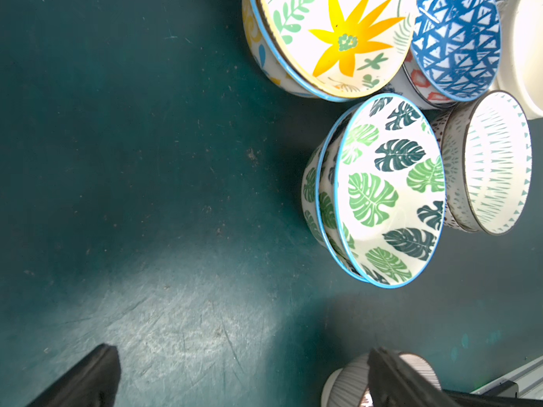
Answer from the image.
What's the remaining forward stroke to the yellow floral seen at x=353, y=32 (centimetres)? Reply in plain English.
About 17 cm along the axis.

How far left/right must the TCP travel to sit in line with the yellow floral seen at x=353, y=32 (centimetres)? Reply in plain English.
Looks like 8 cm right.

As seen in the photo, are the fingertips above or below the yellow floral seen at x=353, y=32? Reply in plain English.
The fingertips appear below the yellow floral seen at x=353, y=32 in the photo.

